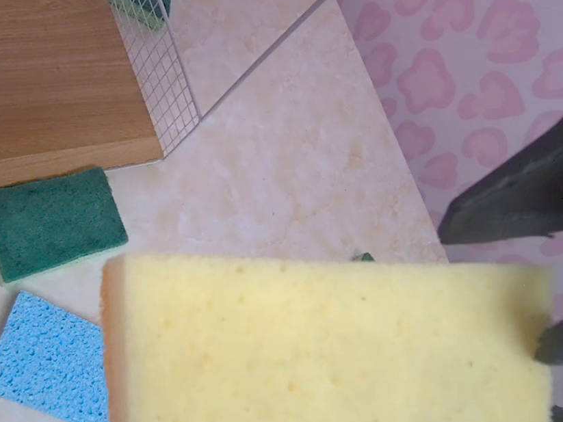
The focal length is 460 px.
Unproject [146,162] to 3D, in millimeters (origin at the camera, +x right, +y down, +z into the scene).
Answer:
(-136, -45, 448)

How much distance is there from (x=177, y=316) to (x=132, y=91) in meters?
0.410

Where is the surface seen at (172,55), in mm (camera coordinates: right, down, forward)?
(-127, -164, 526)

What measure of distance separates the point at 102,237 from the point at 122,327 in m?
0.316

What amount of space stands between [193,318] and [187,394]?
0.045 ft

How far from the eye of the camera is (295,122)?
2.092ft

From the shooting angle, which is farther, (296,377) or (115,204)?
(115,204)

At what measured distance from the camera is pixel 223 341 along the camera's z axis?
0.090 meters

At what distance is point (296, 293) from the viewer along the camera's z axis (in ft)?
0.329

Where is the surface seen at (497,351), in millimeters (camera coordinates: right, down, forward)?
(51, 33, 128)

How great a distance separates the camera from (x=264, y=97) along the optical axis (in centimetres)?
61.2

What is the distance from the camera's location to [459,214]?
148 mm

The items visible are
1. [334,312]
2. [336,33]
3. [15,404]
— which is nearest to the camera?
[334,312]

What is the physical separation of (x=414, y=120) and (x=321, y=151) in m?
0.241

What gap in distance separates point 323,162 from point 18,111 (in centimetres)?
39.8

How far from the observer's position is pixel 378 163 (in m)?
0.738

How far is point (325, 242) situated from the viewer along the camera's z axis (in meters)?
0.602

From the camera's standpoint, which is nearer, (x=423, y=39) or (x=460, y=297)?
(x=460, y=297)

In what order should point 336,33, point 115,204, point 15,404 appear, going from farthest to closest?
point 336,33 > point 115,204 > point 15,404

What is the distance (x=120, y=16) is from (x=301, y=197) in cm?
28.7

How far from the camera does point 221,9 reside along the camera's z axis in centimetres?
61.0

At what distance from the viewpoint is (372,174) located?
71.9 cm

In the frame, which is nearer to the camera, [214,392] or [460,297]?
[214,392]
